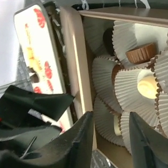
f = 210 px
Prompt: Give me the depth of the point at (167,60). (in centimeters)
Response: 18.9 cm

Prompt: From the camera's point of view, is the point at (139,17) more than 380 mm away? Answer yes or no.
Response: no

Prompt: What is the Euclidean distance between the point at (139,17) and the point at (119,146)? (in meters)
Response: 0.187 m

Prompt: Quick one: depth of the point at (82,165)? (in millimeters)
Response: 86 mm

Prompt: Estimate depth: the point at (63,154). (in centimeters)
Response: 7.4 cm

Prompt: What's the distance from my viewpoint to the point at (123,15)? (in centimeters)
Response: 18.1 cm

